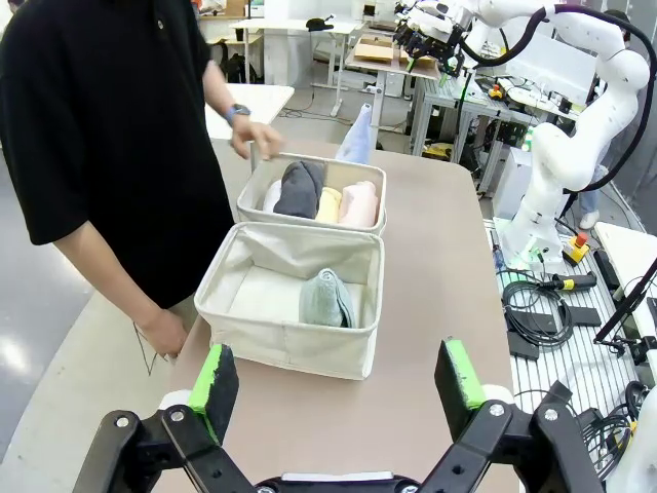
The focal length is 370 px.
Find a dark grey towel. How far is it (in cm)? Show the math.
Pixel: (302, 180)
Edges: (282, 185), (321, 193)
Apparent size = sqrt((321 - 282)^2 + (193 - 185)^2) = 40 px
Physical size: about 8.2 cm
Distance from the camera = focal length * physical size / apparent size = 370 * 8.2 / 40 = 75.8 cm
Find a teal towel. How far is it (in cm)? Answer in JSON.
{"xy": [324, 303], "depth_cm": 51.7}
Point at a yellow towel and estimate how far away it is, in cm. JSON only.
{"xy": [332, 197], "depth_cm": 83.1}
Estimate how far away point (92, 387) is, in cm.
135.2
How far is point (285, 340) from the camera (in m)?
0.54
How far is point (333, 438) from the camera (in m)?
0.52
